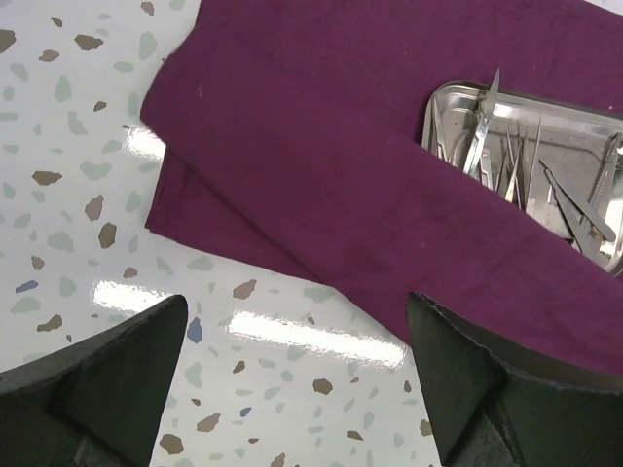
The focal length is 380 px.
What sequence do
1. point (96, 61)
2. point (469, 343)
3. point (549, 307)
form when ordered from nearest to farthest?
point (469, 343), point (96, 61), point (549, 307)

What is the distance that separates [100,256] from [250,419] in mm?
186

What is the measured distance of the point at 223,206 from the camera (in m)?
0.311

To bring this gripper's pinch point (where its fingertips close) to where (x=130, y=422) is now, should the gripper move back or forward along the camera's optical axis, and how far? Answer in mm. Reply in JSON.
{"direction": "back", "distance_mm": 47}

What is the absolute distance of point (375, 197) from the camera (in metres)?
0.334

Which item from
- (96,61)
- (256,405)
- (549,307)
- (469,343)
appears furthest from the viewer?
(549,307)

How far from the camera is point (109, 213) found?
0.966 feet

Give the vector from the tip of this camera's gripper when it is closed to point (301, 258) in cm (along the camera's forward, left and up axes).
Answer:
(17.7, 0.6, 0.6)

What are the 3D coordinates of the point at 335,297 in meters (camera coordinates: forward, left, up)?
(0.336, -0.015, -0.053)

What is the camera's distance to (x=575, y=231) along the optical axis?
0.375 metres

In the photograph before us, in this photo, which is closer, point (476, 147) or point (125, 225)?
point (125, 225)

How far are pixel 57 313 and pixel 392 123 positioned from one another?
31.5 centimetres

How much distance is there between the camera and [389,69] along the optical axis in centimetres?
32.9

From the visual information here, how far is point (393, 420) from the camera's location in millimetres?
356

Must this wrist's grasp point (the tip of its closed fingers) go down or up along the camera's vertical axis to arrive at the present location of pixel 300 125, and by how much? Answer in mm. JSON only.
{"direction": "up", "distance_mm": 117}

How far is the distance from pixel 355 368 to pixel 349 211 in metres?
0.142

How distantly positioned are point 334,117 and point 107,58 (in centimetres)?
18.1

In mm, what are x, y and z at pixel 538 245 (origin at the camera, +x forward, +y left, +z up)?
(339, -199, -8)

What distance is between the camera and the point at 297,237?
0.324 metres

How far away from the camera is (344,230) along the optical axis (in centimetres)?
33.1

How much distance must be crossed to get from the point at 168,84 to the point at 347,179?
0.161 metres

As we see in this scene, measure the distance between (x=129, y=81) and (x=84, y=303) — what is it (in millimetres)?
177

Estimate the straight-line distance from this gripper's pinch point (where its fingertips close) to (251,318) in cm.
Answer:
18.7

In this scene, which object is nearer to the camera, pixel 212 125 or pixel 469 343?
pixel 469 343

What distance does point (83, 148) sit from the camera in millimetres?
288

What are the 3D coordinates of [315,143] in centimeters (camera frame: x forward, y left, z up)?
(32.1, 0.2, 7.9)

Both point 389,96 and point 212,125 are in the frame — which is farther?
point 389,96
